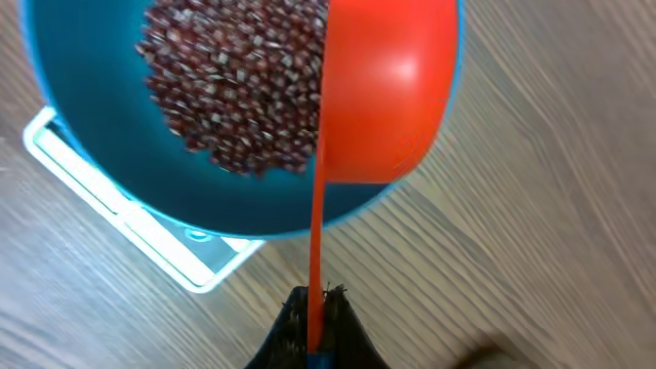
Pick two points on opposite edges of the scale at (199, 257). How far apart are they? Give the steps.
Real size ≈ 15.3 cm
Opposite edges: (23, 138), (233, 270)
Apparent size = sqrt((233 - 23)^2 + (270 - 138)^2) = 248 px
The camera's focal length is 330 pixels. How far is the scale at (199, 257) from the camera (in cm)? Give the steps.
Depth = focal length * real size / apparent size = 330 * 15.3 / 248 = 20.4 cm
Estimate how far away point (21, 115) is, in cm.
21.5
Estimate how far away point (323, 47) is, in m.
0.175
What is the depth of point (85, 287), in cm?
23.5
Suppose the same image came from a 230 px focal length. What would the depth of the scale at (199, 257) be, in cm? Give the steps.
Depth = focal length * real size / apparent size = 230 * 15.3 / 248 = 14.2 cm
